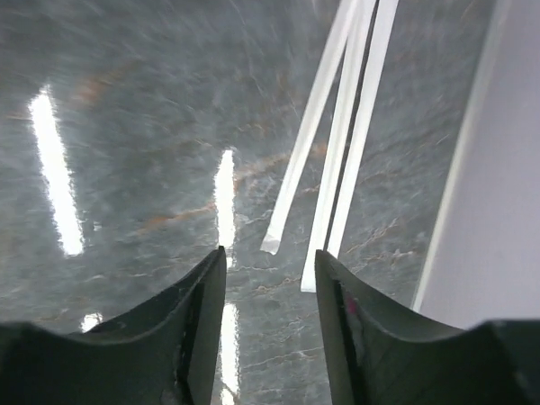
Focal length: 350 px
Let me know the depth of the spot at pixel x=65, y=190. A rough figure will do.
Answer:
25 cm
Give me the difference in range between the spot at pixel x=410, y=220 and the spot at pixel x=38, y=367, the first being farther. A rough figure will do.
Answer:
27 cm
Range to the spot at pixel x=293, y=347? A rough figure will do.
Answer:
34 cm
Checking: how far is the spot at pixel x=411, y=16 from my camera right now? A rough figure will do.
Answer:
23 cm
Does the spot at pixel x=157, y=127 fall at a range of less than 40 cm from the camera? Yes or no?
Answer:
Yes
